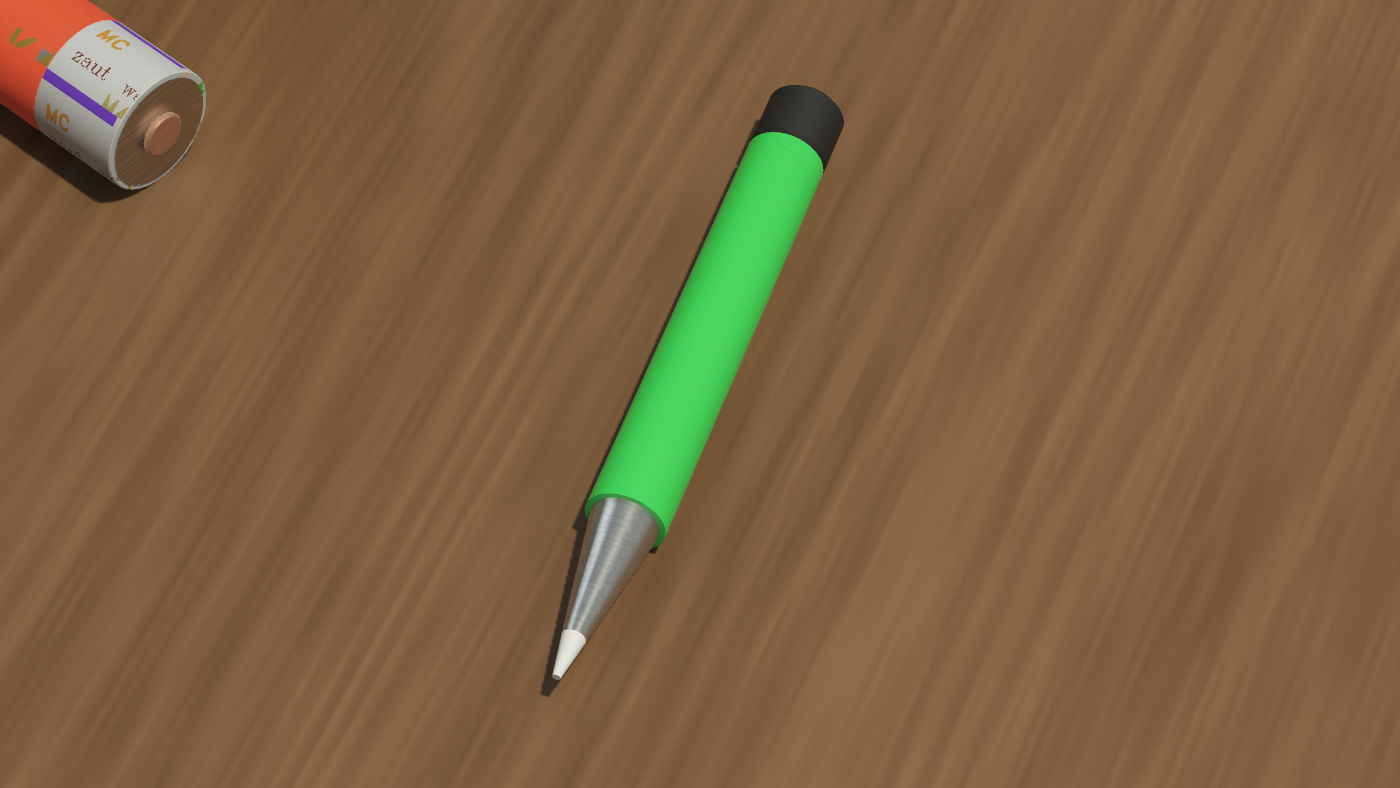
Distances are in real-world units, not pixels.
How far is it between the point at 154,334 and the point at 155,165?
0.101ft

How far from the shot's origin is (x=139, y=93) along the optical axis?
0.668 meters

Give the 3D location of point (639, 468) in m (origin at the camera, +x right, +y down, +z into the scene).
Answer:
(-0.009, 0.011, 0.634)

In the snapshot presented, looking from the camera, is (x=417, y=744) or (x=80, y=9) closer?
(x=417, y=744)

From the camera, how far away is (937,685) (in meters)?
0.625

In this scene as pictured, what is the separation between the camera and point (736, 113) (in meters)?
0.694

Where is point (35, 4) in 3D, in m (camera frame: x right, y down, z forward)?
(-0.102, -0.060, 0.679)

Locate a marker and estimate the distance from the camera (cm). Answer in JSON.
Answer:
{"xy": [699, 353], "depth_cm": 64.7}

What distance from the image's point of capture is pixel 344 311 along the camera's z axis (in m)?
0.668

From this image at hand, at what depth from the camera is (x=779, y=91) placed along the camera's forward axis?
2.239 feet

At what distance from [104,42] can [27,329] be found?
46 millimetres

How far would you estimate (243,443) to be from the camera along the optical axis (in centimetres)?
65.2

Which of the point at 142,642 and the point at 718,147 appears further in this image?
the point at 718,147

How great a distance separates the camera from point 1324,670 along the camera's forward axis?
2.059 ft

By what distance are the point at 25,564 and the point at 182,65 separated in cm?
8.6

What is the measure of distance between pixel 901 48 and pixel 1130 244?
0.053 m

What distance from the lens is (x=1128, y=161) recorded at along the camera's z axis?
0.688 metres

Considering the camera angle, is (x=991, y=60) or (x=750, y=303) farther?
(x=991, y=60)
